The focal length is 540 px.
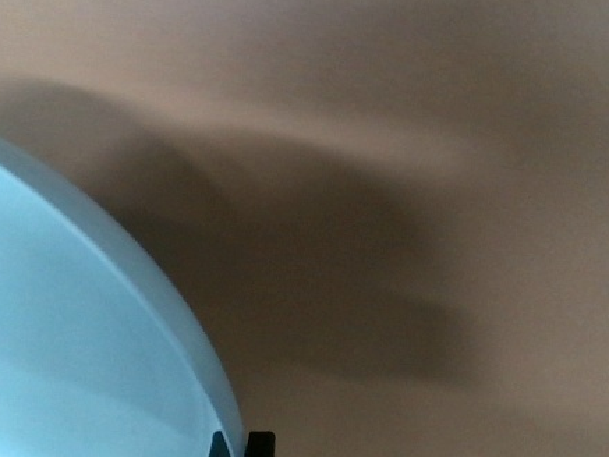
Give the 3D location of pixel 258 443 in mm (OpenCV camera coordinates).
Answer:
(-13, 60, 145)

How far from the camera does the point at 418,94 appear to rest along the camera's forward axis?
0.516ft

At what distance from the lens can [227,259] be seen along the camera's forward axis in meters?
0.205

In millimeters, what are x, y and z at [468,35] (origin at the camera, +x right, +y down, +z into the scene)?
(43, -51, 147)

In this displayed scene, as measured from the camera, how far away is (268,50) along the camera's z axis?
170 millimetres

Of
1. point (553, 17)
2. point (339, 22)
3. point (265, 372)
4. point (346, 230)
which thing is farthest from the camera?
point (265, 372)

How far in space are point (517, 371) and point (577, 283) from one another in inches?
1.42

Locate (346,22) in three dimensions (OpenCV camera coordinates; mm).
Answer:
(12, -59, 158)

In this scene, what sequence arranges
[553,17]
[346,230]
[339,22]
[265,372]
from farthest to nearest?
1. [265,372]
2. [346,230]
3. [339,22]
4. [553,17]

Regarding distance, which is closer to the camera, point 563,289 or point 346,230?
point 563,289

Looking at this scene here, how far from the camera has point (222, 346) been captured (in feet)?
0.728

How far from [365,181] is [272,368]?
8.9cm

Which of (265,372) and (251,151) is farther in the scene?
(265,372)

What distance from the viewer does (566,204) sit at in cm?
15.2

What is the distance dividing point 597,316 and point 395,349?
64 mm

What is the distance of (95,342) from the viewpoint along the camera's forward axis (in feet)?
0.552

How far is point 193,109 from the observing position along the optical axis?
0.615 feet

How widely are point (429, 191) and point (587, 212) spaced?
0.141 ft

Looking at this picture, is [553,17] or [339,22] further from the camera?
[339,22]

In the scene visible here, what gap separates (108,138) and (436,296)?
135 mm

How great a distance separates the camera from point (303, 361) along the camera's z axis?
20.8 cm

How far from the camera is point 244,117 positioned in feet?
0.594

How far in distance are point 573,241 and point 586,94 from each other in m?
0.040
